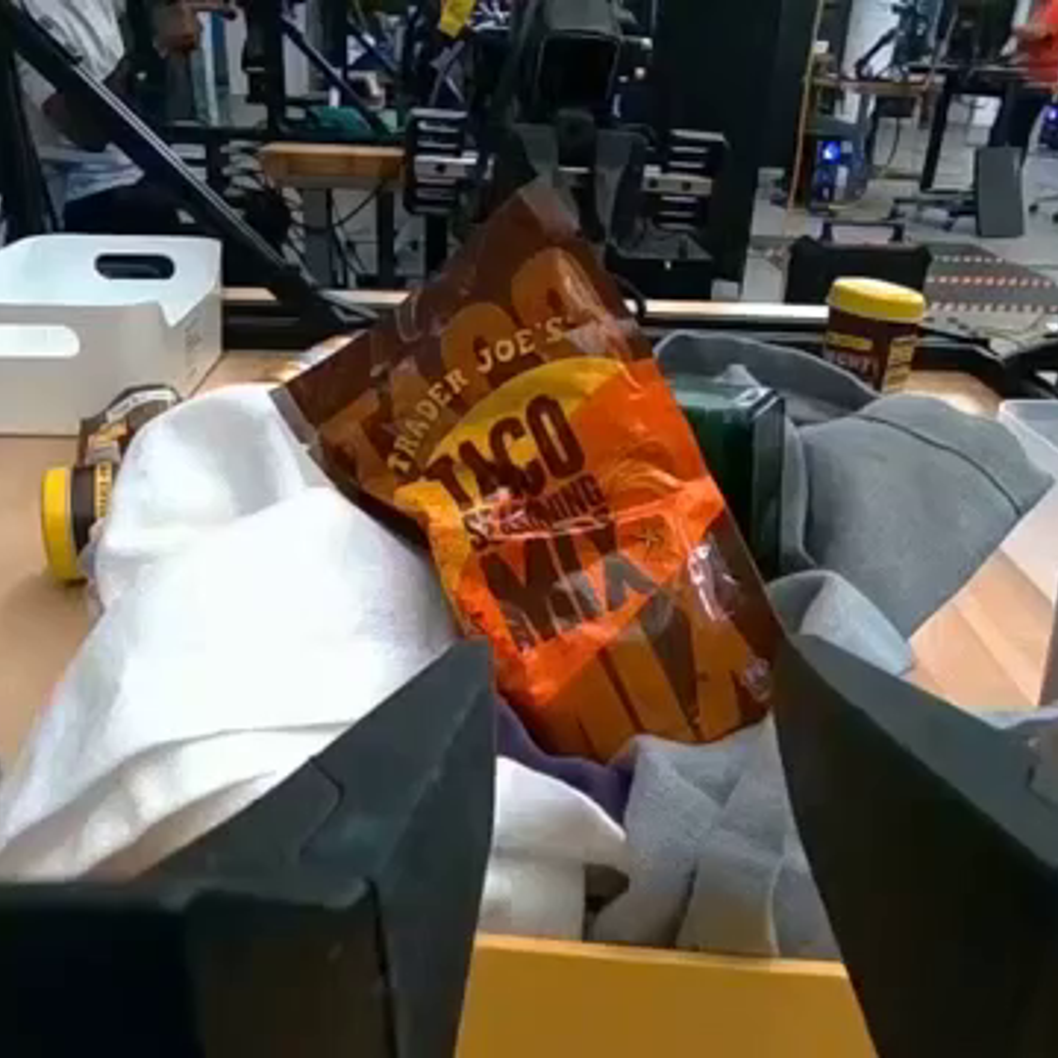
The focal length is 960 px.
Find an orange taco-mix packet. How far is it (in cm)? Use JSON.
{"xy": [565, 515], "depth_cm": 19.9}
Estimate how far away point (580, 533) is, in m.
0.198
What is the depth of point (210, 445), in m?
0.228
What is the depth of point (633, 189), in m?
0.535
